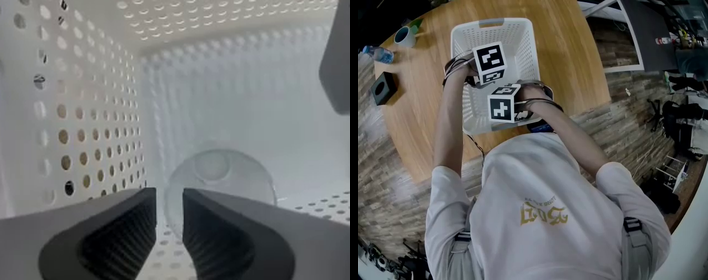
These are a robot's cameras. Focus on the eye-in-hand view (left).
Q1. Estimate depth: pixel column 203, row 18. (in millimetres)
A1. around 160 millimetres

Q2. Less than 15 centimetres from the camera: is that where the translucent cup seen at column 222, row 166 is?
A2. no

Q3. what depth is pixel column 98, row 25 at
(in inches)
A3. around 5.0 inches

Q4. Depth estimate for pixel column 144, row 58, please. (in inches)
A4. around 7.9 inches

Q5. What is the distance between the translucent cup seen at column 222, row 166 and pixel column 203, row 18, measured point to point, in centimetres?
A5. around 16.2 centimetres

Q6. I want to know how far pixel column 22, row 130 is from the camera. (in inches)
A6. around 3.0 inches

